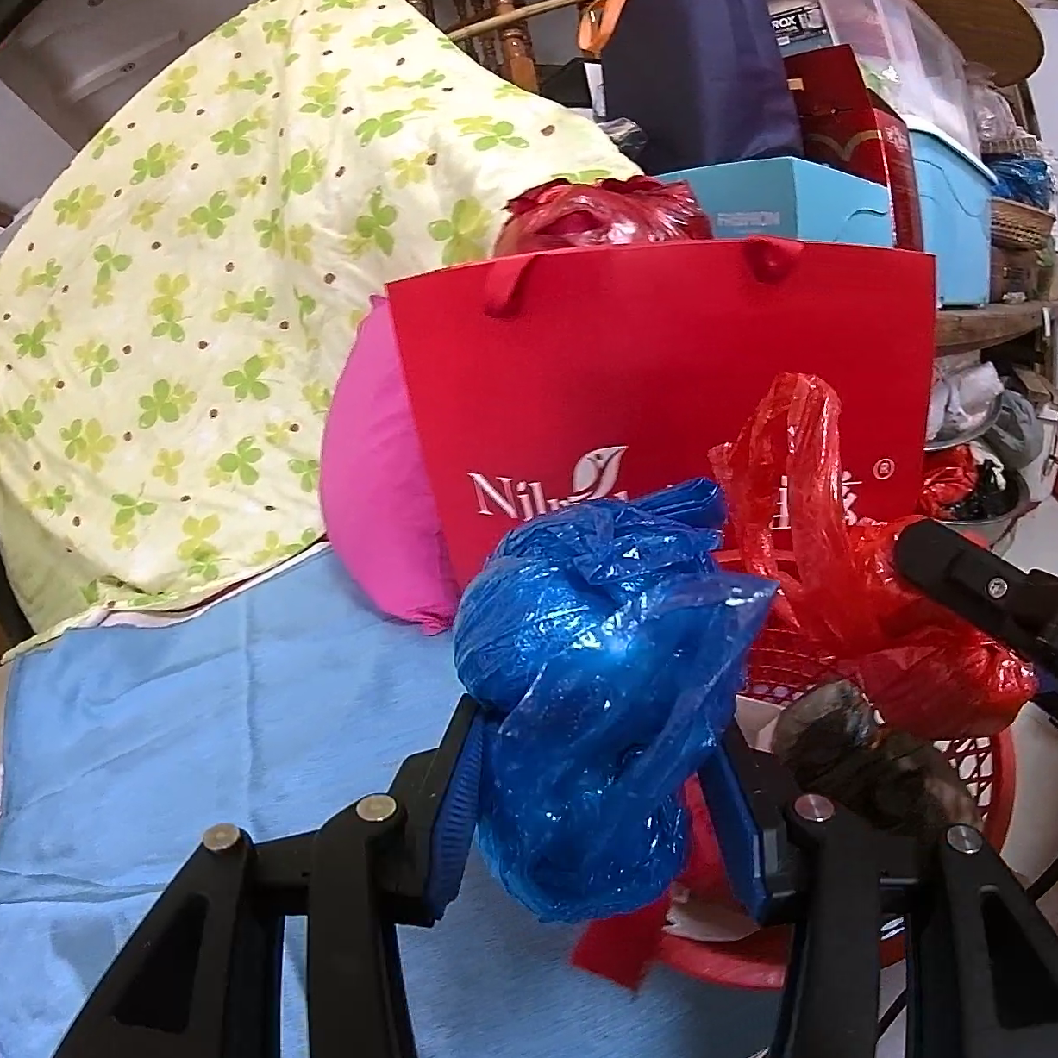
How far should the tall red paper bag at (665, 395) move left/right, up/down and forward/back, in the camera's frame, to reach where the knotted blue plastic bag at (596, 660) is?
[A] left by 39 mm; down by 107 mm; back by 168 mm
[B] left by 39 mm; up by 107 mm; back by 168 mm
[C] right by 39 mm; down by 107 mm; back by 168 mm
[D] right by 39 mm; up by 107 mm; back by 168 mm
A

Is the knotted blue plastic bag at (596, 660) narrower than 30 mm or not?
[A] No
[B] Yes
A

